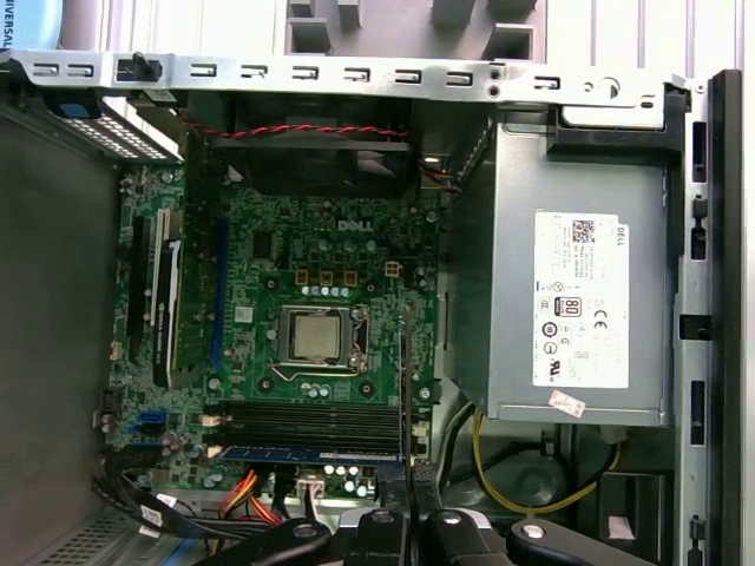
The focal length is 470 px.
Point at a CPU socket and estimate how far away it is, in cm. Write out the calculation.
Location: (321, 336)
Edges: (278, 339), (368, 339)
Size in the image = 368 − 278 = 90 px
Actual size ≈ 6.6 cm
Depth = focal length × actual size ÷ size in the image = 470 × 6.6 ÷ 90 = 34.5 cm
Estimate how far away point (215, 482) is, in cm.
34.2
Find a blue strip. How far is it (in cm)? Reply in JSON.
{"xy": [224, 226], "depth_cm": 35.0}
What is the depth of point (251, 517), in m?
0.296
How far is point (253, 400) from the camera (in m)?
0.345
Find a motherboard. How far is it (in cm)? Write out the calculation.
Location: (268, 309)
Edges: (114, 309), (435, 339)
Size in the image = √((435 − 114)² + (339 − 309)²) = 322 px
Actual size ≈ 24.3 cm
Depth = focal length × actual size ÷ size in the image = 470 × 24.3 ÷ 322 = 35.5 cm
